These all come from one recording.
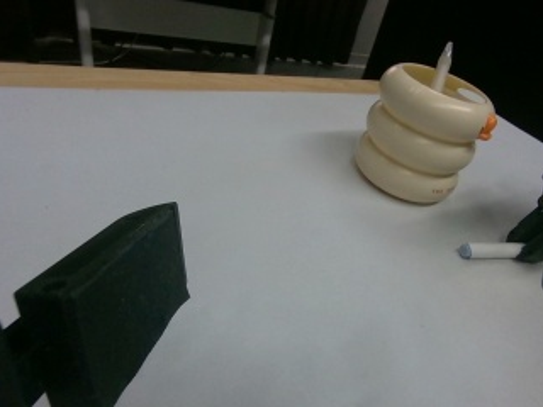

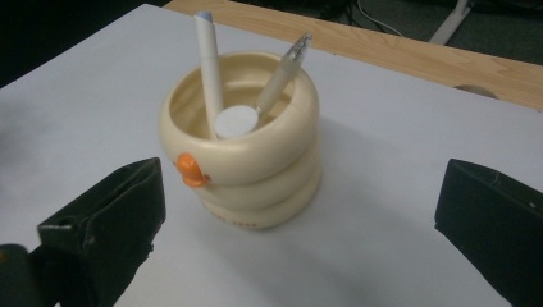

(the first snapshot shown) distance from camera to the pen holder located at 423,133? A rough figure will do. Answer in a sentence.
I'd say 29 centimetres.
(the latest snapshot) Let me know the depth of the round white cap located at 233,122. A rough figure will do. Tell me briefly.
Approximately 15 centimetres.
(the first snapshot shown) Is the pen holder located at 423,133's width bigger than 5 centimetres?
Yes
